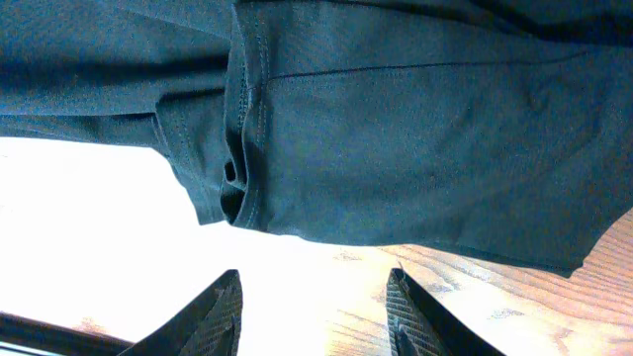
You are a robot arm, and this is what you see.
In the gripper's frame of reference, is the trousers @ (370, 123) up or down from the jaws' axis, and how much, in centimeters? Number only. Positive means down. -2.8
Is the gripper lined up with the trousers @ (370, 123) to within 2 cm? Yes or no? No
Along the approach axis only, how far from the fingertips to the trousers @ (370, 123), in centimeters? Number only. 8.8
